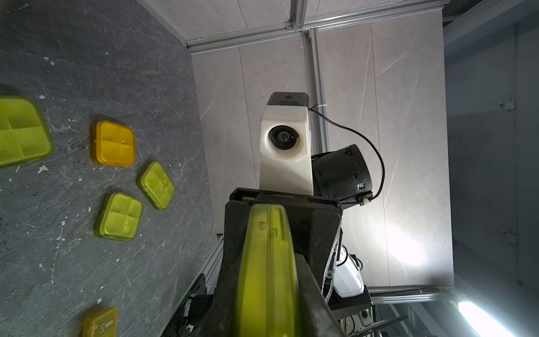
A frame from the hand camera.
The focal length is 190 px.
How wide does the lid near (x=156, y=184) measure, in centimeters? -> 6.4 cm.
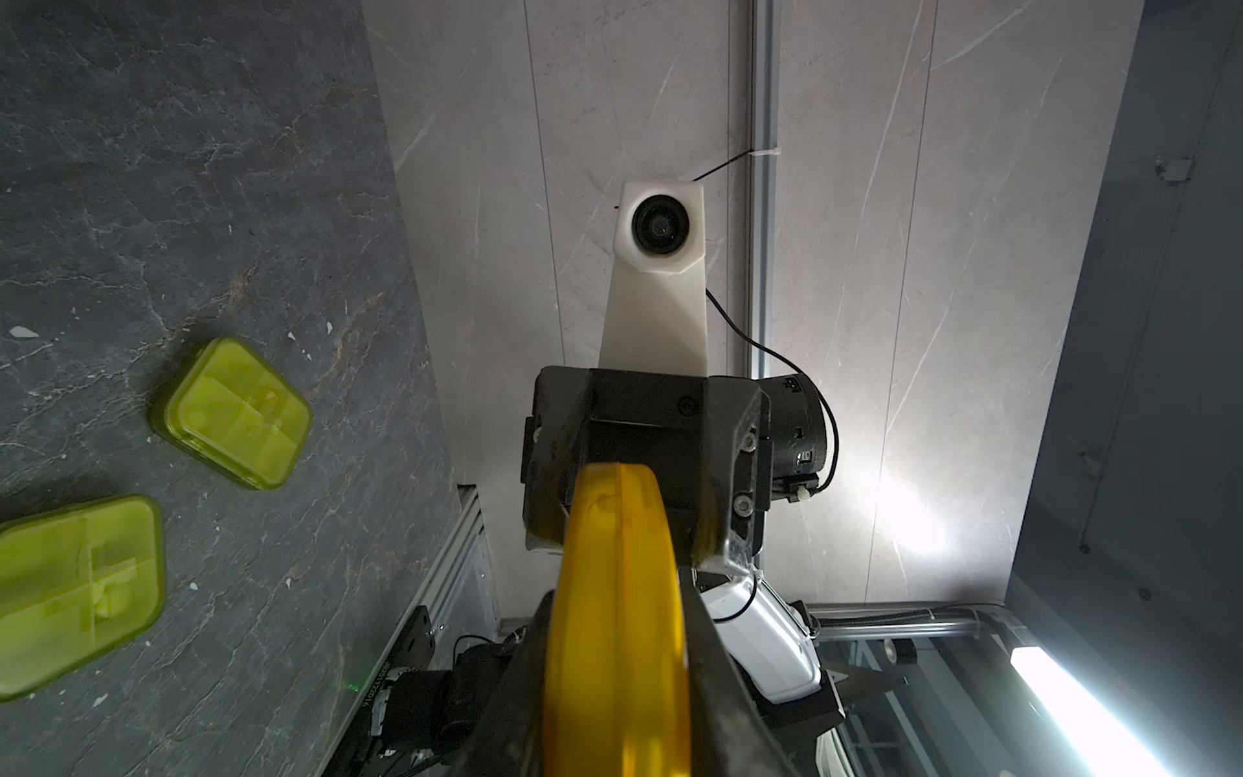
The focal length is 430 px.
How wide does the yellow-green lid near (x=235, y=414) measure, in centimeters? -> 9.0 cm.
